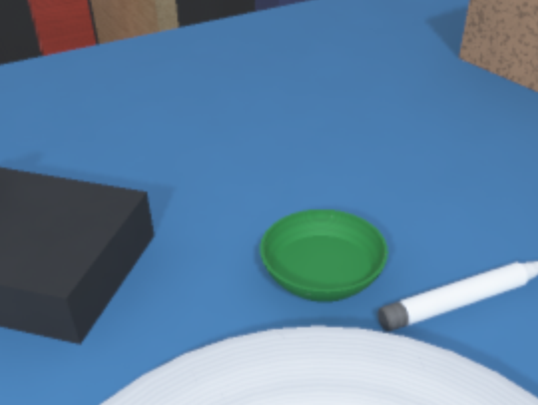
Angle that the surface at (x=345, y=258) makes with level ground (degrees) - 0°
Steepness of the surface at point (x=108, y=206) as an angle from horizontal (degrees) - 0°
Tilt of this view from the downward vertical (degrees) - 54°
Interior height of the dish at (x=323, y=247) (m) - 0.012 metres
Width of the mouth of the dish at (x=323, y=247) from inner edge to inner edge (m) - 0.062 metres
